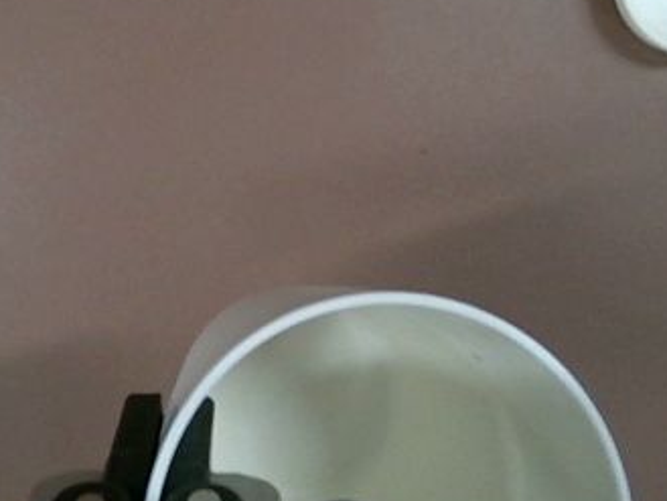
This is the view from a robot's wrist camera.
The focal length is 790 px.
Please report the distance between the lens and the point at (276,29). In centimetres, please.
33.2cm.

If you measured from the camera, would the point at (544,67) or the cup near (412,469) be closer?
The cup near (412,469).

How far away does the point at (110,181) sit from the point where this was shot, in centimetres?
32.6cm.

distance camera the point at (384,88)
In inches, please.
13.5in.

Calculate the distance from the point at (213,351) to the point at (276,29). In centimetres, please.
20.8cm.

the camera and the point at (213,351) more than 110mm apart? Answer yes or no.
Yes.

